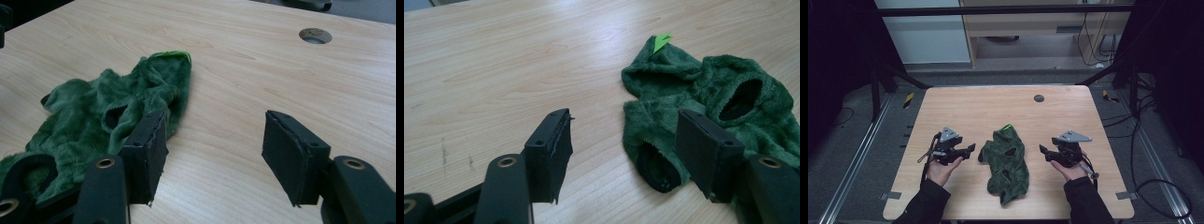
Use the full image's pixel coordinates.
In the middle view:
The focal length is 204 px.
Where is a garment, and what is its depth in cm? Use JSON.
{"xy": [703, 102], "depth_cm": 22.2}
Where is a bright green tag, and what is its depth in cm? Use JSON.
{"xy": [661, 41], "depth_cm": 24.4}
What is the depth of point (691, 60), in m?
0.258
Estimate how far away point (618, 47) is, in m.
0.291
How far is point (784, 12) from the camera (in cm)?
37.3
